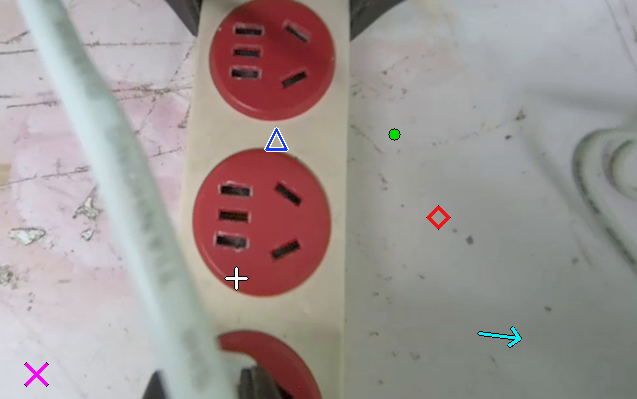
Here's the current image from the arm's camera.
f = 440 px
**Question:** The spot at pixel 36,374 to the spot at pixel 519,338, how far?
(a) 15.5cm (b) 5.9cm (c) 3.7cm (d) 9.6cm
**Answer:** (a) 15.5cm

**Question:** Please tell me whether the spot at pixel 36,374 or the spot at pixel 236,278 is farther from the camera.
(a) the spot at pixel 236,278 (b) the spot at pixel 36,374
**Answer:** (b) the spot at pixel 36,374

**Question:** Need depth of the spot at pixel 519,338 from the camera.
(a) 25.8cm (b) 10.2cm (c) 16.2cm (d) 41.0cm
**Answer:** (c) 16.2cm

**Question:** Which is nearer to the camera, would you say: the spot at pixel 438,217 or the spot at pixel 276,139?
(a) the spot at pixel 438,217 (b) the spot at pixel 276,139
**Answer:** (b) the spot at pixel 276,139

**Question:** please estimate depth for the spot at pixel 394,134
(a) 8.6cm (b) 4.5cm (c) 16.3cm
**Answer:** (c) 16.3cm

